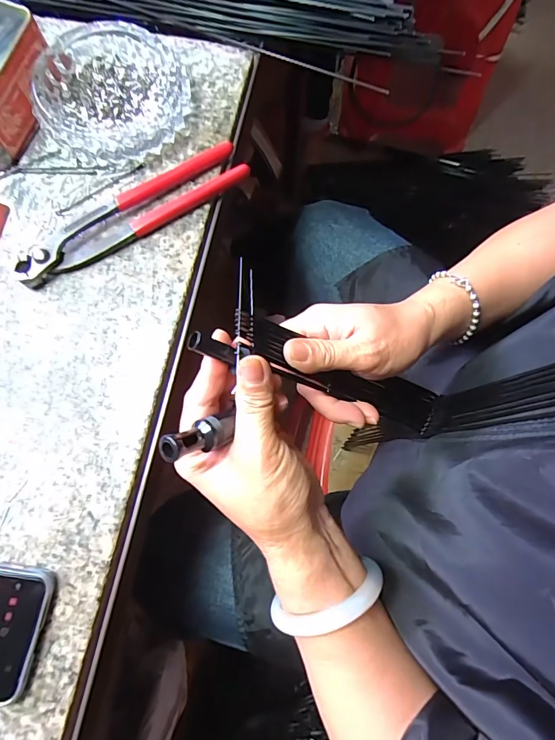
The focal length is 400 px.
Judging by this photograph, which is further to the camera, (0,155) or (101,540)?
(0,155)

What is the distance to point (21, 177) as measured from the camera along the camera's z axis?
1.115 feet

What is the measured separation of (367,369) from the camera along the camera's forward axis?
247mm

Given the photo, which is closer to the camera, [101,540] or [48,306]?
[101,540]

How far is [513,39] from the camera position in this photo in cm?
153.3

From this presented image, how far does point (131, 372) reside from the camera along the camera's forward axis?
0.298 meters

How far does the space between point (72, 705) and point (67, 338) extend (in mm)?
243

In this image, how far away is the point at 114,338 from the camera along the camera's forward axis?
1.000 ft

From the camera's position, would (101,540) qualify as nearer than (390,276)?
Yes

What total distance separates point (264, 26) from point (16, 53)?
0.217 metres

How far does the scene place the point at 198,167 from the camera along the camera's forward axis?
33.2 cm

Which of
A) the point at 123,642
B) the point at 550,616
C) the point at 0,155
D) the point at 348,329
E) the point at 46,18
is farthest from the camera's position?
the point at 123,642

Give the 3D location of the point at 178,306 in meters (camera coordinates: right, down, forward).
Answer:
(-0.078, -0.050, 0.311)

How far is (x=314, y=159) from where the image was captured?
1192 mm

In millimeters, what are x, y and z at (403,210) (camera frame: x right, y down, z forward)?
(377, -476, 1188)

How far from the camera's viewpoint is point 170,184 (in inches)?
13.03

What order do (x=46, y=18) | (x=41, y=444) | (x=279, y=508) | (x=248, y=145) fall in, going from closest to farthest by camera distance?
(x=279, y=508)
(x=41, y=444)
(x=46, y=18)
(x=248, y=145)

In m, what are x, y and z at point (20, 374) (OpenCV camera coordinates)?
(-0.193, 0.004, 0.299)

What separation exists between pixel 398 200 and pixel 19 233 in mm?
1111

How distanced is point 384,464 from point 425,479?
85mm

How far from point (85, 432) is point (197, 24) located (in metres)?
0.391

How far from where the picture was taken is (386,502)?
0.290m

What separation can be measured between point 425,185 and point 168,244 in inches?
44.07
